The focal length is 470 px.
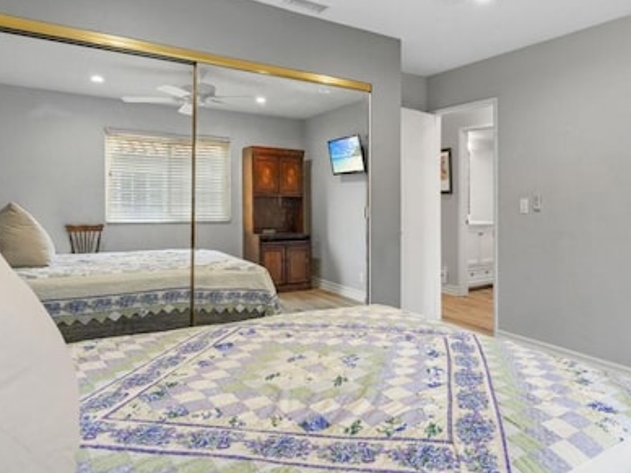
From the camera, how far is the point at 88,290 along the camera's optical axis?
2.75 meters

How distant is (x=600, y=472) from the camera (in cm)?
104

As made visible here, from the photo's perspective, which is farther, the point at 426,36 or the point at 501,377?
the point at 426,36

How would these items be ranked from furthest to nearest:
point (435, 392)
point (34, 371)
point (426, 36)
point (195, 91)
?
point (426, 36)
point (195, 91)
point (435, 392)
point (34, 371)

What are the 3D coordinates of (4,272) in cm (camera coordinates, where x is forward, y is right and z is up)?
(126, -74, -8)

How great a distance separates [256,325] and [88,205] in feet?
4.26

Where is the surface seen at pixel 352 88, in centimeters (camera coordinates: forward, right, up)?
(347, 28, 112)

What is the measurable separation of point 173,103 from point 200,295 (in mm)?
1186

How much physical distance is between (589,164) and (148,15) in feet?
10.4

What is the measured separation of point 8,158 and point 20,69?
0.47 m

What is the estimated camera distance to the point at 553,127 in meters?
3.58

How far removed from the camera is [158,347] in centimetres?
195

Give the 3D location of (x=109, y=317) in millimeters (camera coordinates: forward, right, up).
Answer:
(2785, -1100, -428)

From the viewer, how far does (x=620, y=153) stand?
3144 millimetres

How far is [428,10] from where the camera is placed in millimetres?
3074

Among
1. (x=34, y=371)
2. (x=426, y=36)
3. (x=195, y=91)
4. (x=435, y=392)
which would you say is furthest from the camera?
(x=426, y=36)

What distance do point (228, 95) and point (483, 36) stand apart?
6.81 ft

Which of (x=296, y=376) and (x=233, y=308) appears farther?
(x=233, y=308)

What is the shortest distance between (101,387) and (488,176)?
264 inches

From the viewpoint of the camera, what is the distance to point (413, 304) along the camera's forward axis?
14.6ft

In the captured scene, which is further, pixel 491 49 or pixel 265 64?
pixel 491 49

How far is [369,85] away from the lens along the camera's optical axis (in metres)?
3.54

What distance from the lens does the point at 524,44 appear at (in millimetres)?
3698
